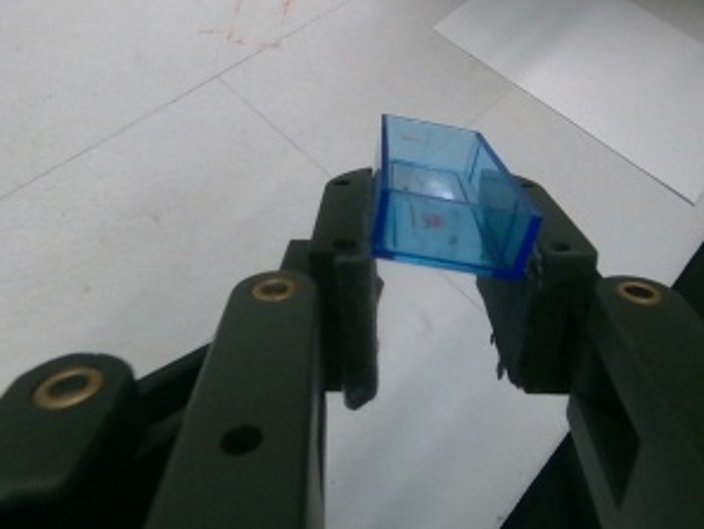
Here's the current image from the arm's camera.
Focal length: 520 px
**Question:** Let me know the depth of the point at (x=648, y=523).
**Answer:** 5.8 centimeters.

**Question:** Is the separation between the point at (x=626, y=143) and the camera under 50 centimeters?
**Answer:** Yes.

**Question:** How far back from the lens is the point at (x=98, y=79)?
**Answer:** 22.4 centimeters.

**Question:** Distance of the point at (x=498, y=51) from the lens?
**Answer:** 24.9 centimeters.

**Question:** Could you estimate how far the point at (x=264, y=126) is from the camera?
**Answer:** 21.8 centimeters.

